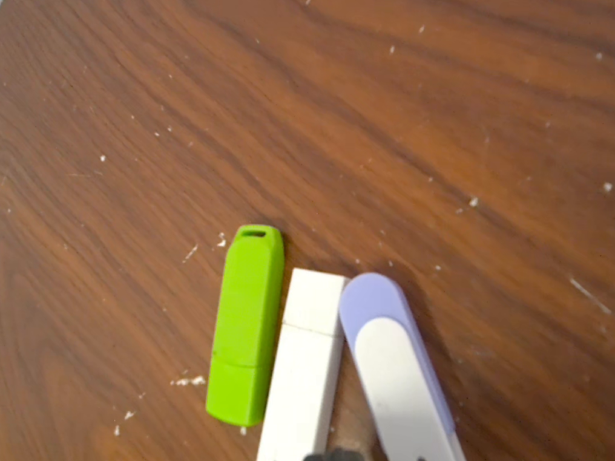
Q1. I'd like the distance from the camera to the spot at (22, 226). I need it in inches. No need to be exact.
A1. 9 inches

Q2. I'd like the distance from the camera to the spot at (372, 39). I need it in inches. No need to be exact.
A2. 5 inches

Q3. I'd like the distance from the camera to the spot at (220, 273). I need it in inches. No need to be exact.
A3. 6 inches

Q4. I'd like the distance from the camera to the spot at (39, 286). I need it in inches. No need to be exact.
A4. 8 inches

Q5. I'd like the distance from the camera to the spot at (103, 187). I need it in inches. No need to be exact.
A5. 7 inches

